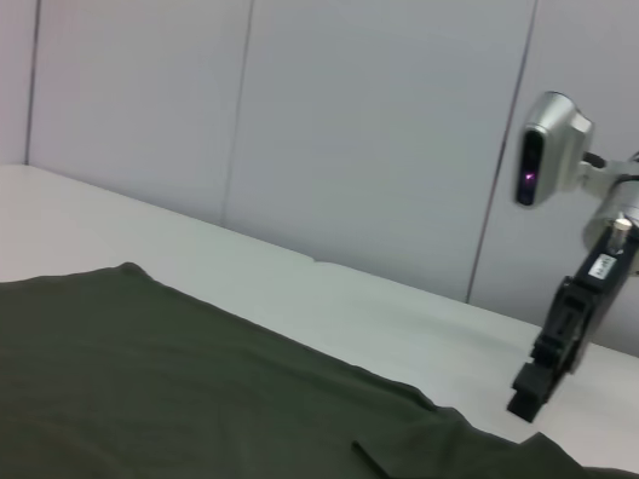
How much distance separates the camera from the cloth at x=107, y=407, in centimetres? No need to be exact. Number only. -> 49
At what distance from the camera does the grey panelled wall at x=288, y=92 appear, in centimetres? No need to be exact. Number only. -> 98
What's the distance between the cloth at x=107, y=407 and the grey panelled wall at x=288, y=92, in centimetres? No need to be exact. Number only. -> 58
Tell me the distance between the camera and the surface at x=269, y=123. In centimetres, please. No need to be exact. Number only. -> 99
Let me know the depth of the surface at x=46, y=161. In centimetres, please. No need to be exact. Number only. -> 116
